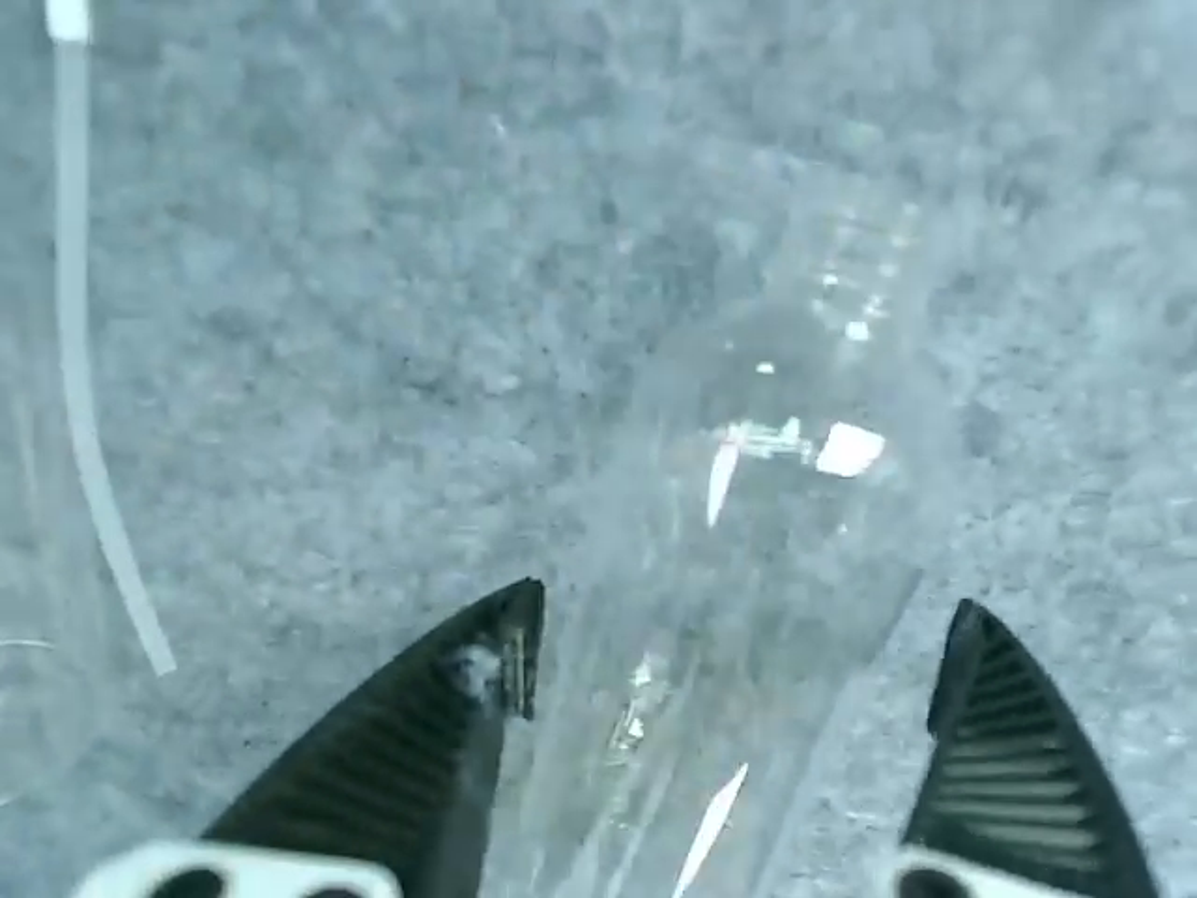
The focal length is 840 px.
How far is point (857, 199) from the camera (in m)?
0.112
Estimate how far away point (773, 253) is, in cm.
11.5
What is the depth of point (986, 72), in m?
0.104
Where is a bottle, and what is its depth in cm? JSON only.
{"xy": [767, 504], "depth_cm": 13.2}
